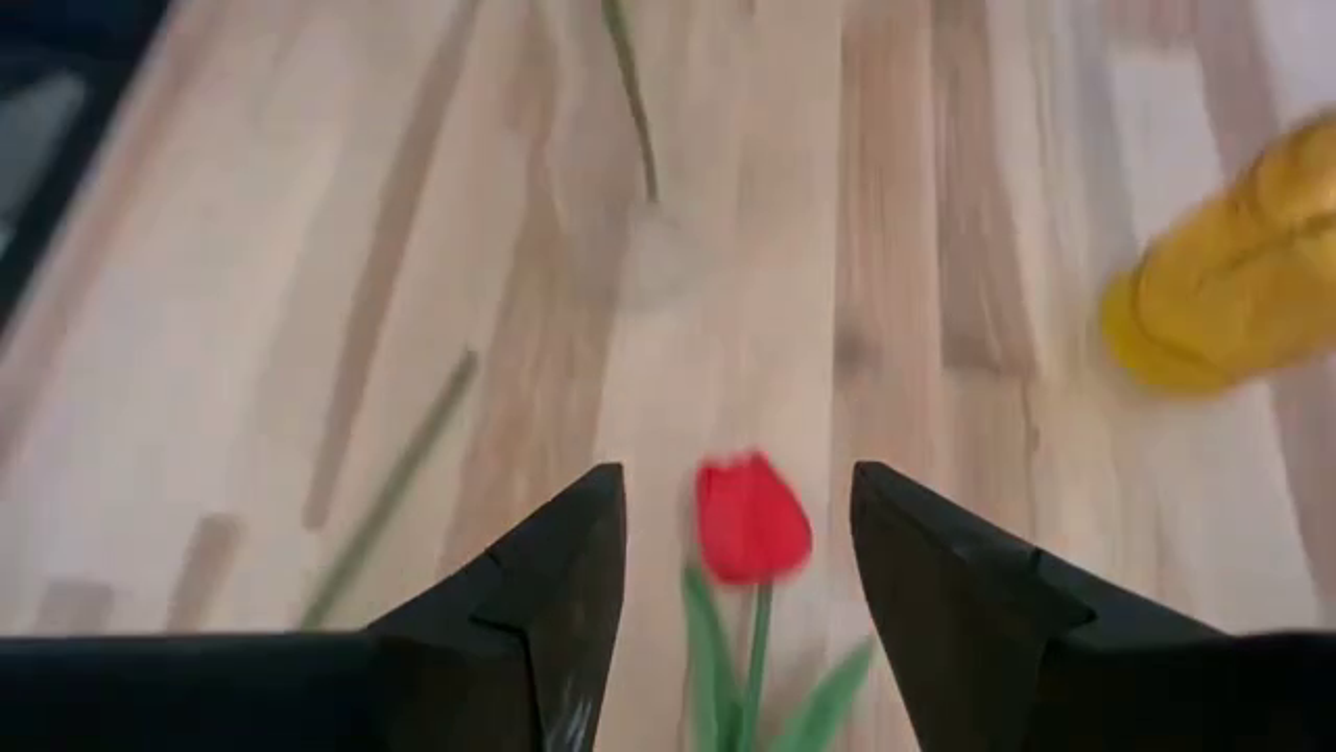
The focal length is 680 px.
[INFO] grip width for the red tulip (centimetres): 3.5
[INFO] the green stem at (762,592) depth estimate (centimetres): 23.6
[INFO] camera range to the green leaf at (819,713) (centimetres): 22.0
